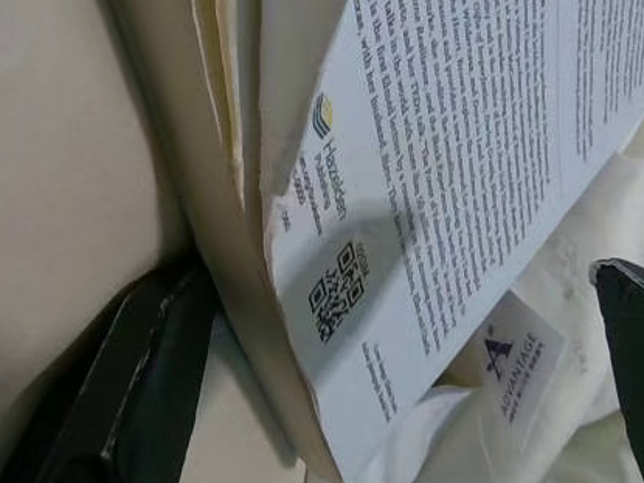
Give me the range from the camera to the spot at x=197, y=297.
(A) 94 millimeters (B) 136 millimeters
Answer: (A)
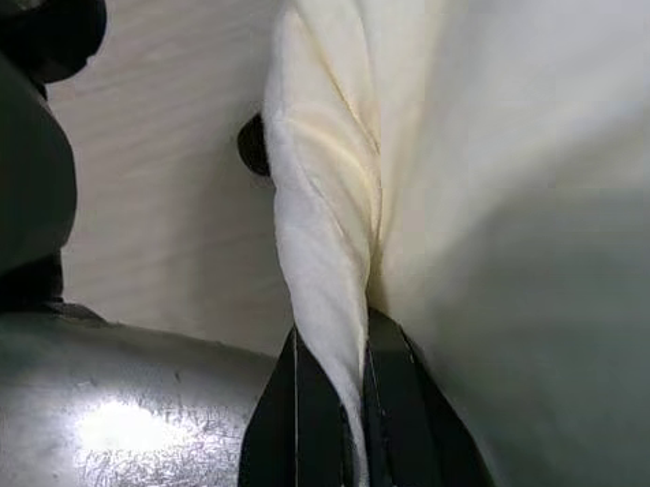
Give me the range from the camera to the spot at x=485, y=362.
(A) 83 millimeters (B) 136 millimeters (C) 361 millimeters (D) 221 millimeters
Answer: (A)
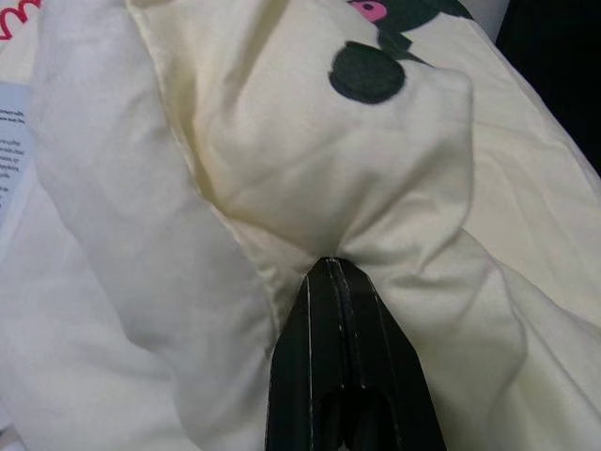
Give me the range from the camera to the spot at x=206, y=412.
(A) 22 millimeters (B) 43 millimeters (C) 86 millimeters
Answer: (C)
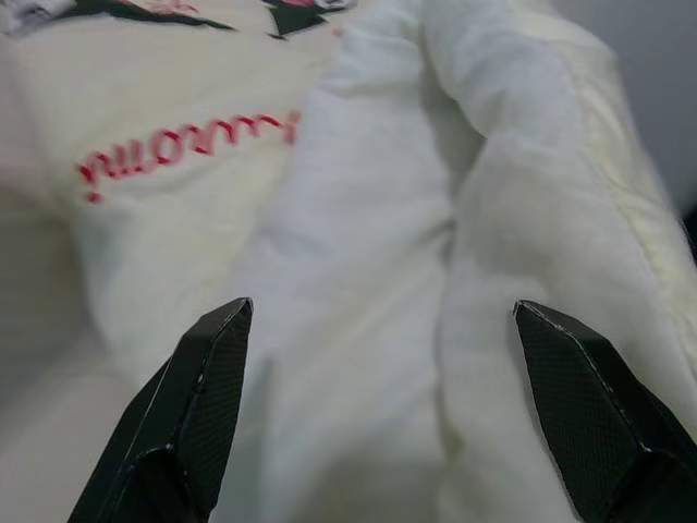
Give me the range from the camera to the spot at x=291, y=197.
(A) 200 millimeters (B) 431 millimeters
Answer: (A)
